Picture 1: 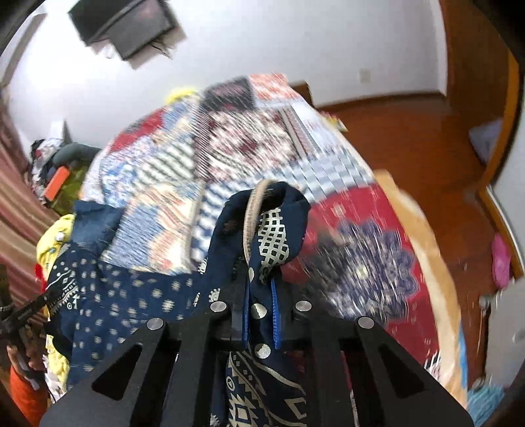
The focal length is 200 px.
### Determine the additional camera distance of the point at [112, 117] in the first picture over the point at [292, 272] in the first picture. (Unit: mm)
907 millimetres.

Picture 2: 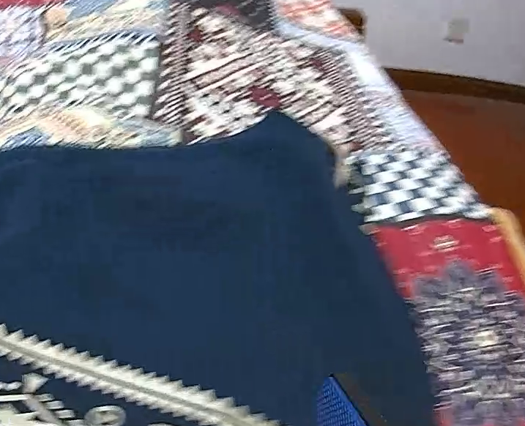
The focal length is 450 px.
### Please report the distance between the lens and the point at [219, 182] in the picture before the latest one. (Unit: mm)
346 millimetres.

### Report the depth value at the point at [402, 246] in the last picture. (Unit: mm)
293 millimetres.

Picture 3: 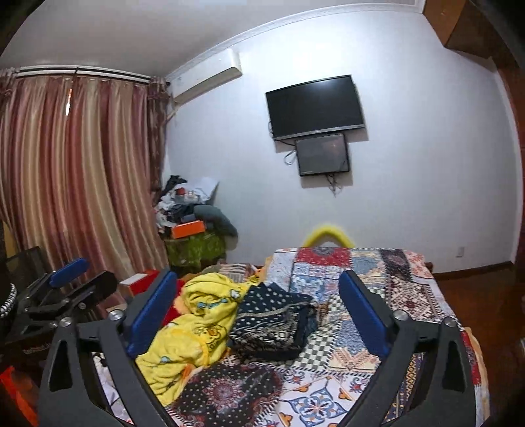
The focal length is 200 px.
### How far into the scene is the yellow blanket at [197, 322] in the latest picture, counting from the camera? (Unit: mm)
594 millimetres.

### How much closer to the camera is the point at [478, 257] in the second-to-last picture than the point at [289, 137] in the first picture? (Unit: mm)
90 millimetres.

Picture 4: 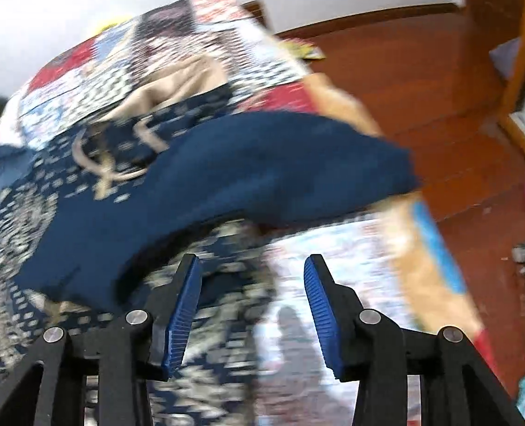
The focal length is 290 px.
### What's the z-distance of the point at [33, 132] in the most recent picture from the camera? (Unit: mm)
521 millimetres.

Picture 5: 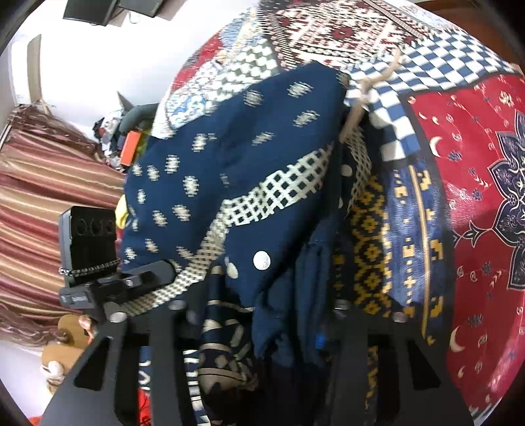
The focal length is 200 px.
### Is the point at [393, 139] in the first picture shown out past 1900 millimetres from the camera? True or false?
False.

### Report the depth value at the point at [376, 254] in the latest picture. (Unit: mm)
99 millimetres.

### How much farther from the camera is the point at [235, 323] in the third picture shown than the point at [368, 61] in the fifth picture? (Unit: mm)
322 millimetres.

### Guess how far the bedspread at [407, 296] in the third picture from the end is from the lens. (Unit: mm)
518 millimetres.

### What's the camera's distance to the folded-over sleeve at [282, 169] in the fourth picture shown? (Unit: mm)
232 millimetres.

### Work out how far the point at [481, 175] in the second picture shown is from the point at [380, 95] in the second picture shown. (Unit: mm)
913 millimetres.

